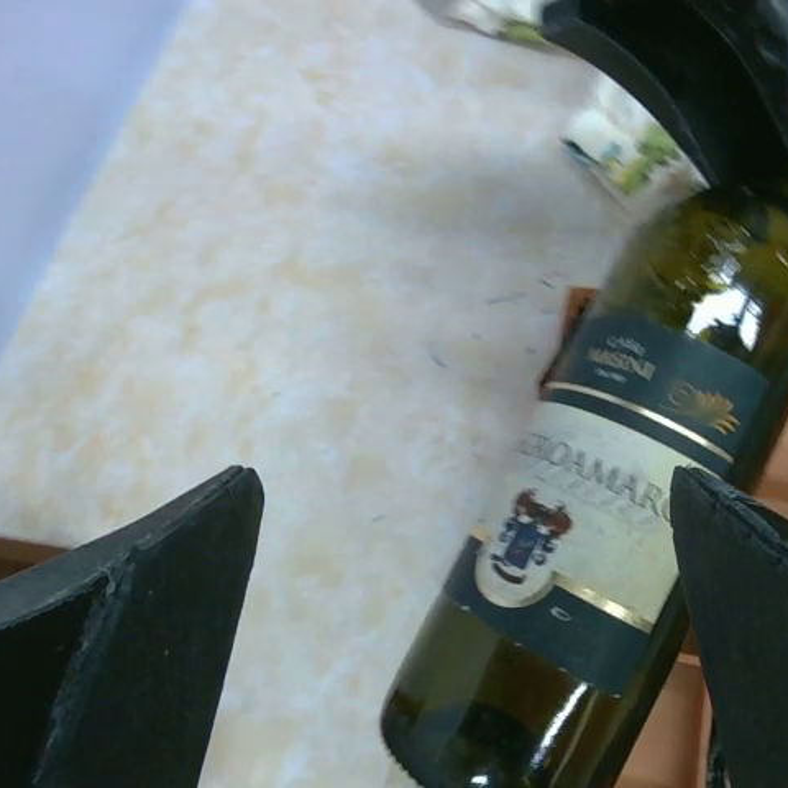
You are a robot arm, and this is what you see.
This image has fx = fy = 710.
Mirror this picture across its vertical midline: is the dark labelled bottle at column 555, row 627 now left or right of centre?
left
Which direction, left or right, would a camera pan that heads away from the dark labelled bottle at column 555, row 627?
left
